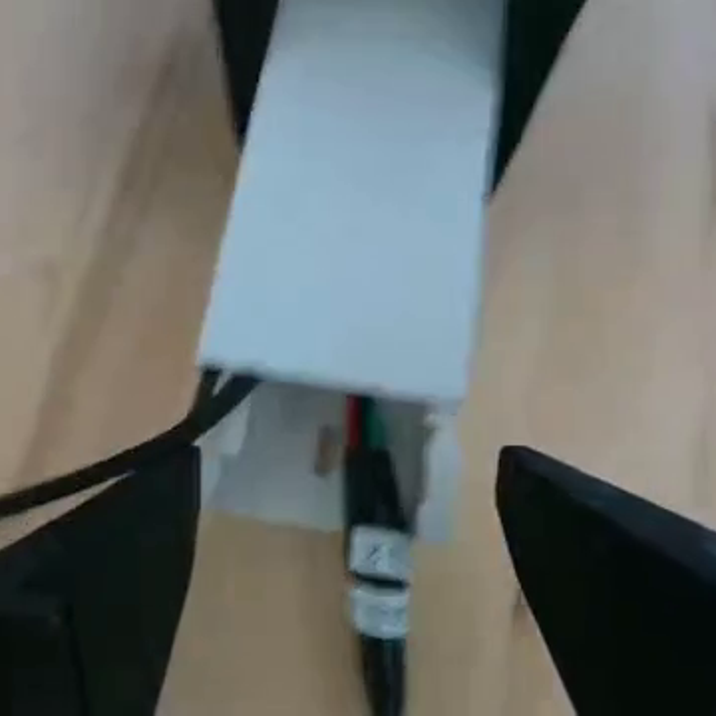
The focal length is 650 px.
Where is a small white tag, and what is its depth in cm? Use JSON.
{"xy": [378, 557], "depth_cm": 15.5}
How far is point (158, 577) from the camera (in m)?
0.095
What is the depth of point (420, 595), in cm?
17.3
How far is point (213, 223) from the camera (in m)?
0.197
